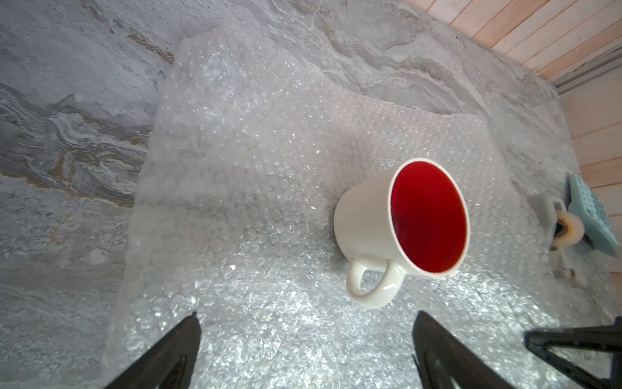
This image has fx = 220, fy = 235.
Are the gripper fingertips closer than 300 millimeters to the bubble wrap at pixel (264, 141)? (yes/no)

yes

